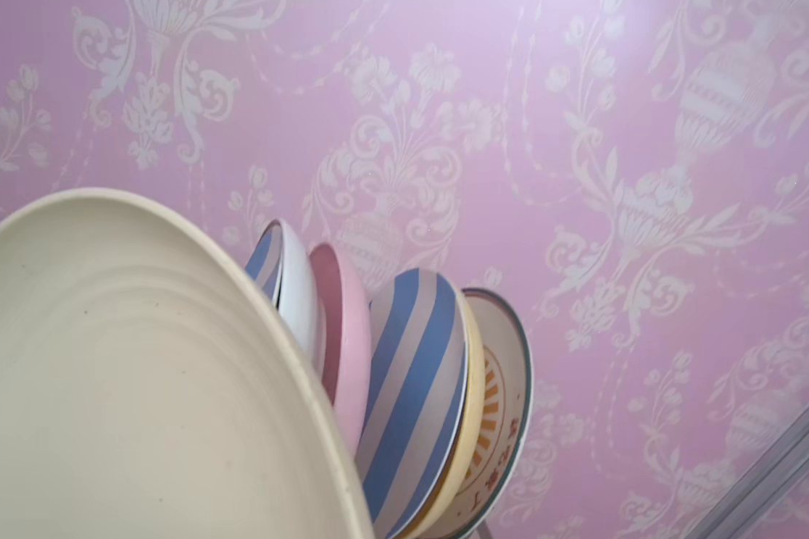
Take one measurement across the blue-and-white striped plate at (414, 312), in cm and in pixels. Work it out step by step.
Physical span ≈ 17.8 cm
Opposite edges: (400, 531), (425, 270)
Apparent span = √((425 − 400)² + (531 − 270)²) = 262 px
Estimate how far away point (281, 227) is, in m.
0.293
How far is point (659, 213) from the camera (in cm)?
54.0
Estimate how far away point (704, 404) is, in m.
0.638
